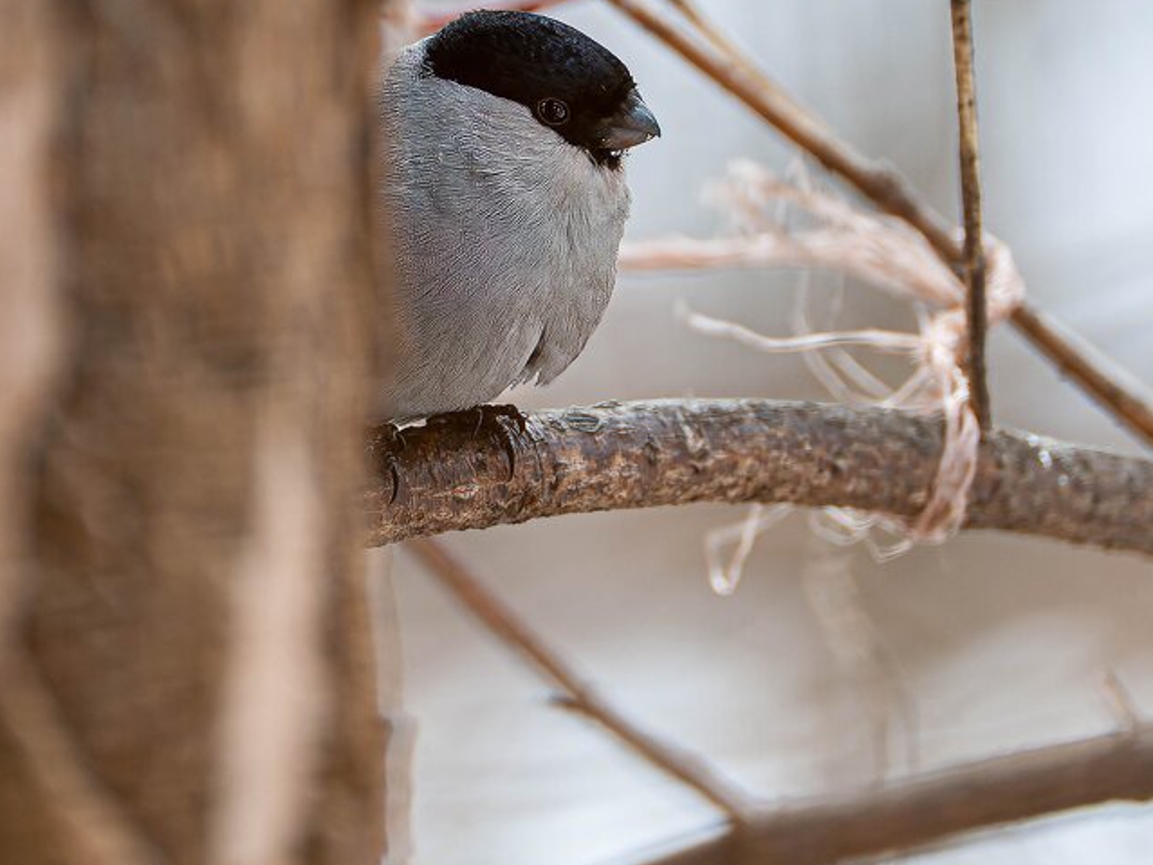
estimated depth of the bare twig at (838, 163) = 375 mm
